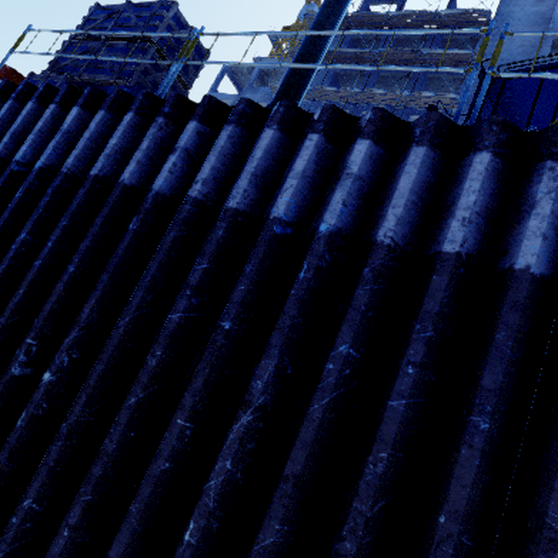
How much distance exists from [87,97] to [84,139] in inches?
30.1

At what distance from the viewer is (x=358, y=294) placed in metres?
3.35

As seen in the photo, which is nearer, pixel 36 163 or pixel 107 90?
pixel 36 163

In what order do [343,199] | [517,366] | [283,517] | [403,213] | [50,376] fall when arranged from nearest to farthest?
[517,366], [283,517], [403,213], [343,199], [50,376]

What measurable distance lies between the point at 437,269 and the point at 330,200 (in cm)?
111

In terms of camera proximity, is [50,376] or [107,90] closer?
[50,376]

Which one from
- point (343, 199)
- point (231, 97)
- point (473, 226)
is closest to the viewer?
point (473, 226)

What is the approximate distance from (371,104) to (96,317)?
3511cm

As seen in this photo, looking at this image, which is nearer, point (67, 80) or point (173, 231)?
point (173, 231)

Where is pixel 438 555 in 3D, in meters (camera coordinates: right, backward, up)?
(0.90, -2.53, -1.54)

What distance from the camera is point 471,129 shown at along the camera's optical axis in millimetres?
3645

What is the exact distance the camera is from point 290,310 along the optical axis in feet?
11.6

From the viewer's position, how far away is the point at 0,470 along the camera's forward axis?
406cm

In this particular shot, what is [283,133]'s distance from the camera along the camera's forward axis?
4.40m

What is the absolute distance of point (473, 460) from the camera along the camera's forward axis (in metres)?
2.64

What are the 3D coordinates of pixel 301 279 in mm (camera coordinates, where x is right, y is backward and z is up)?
(187, -3598, 4)

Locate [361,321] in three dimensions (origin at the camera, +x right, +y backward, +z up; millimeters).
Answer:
(604, -3277, -306)

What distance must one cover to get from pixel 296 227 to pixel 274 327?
3.07 feet

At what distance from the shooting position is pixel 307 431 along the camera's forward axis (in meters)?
3.11

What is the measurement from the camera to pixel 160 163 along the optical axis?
16.6ft

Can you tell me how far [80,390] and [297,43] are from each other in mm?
63227

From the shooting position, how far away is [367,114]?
13.2ft

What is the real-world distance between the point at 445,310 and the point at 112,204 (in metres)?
3.55
